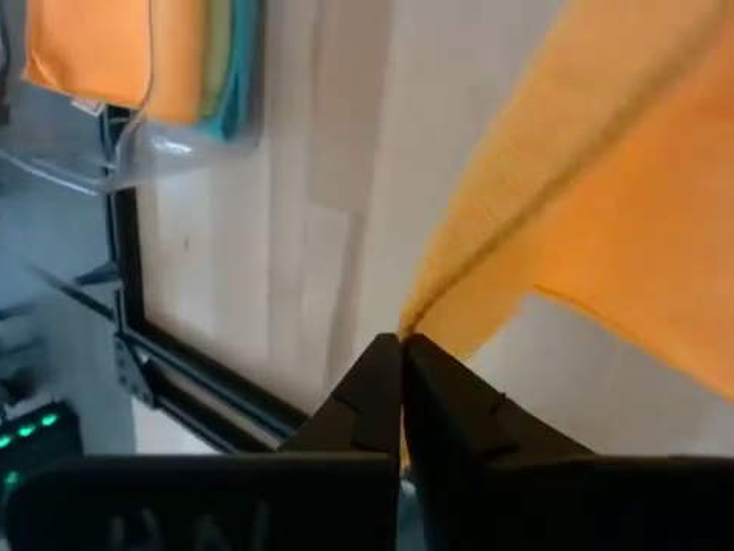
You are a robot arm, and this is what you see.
If I'm looking through this camera, how far away is the surface at (384, 178), in metres? Roughly is fine. Answer in a sentence. Answer: It's 0.28 metres away.
How much is the distance from the surface at (509, 48) to the surface at (658, 127), in metres? Roughly is fine. Tell me briefly. Answer: About 0.07 metres.
Does the surface at (543, 34) or the surface at (346, 432) sit farther from the camera? Tell me briefly. Answer: The surface at (543, 34).
What depth does the camera see the surface at (658, 127) at, in metres? Roughly is fine. Tell me briefly. Answer: Roughly 0.20 metres.
When you look at this picture and think about how far things are from the camera, which would you say is nearer, the surface at (74, 424) or the surface at (646, 150)? Answer in a sentence. Answer: It looks like the surface at (646, 150) is nearer.
Give me the depth of the surface at (509, 48). In metres, please. Roughly is fine. Tell me briefly. Answer: Estimated at 0.23 metres.
Distance of the surface at (74, 424) relative to the surface at (384, 178), in metres? Roughly is fine. Tell me briefly. Answer: Approximately 3.19 metres.
How far is the surface at (543, 34) to the surface at (346, 432), in metres? Roughly is fine. Answer in a sentence. Answer: It's about 0.22 metres.
